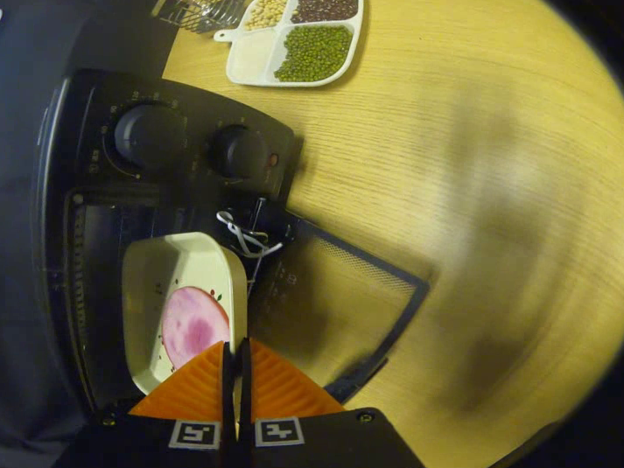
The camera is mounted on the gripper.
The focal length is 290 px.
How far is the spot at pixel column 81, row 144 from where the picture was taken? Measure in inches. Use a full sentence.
Measured from the camera, the spot at pixel column 81, row 144 is 3.5 inches away.
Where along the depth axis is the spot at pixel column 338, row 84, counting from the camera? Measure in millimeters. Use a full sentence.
The depth of the spot at pixel column 338, row 84 is 210 millimeters.
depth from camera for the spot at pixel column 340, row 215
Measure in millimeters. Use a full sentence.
From where the picture was taken, the spot at pixel column 340, row 215 is about 228 millimeters away.
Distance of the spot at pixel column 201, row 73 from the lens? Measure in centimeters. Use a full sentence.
The range from the camera to the spot at pixel column 201, row 73 is 30.1 centimeters.
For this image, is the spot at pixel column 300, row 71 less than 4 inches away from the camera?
No.
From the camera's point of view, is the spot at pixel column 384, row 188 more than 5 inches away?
Yes.
